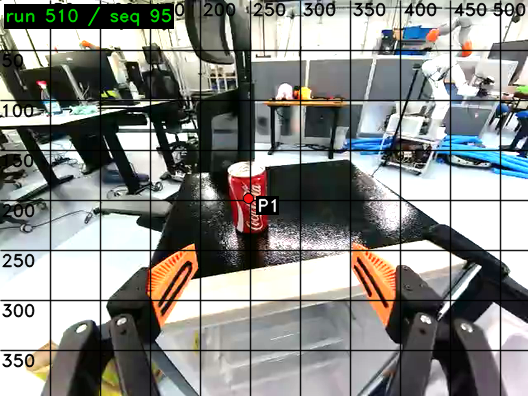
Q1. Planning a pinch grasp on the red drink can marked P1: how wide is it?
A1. about 6 cm

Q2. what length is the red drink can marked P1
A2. about 11 cm

